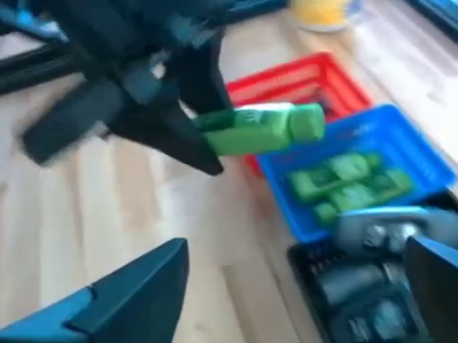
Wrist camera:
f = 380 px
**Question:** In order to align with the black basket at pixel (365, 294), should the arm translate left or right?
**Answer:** right

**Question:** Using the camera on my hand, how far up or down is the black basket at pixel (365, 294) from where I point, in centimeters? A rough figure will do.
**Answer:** down: 12 centimeters

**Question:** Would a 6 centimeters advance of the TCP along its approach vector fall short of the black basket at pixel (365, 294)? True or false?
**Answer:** true

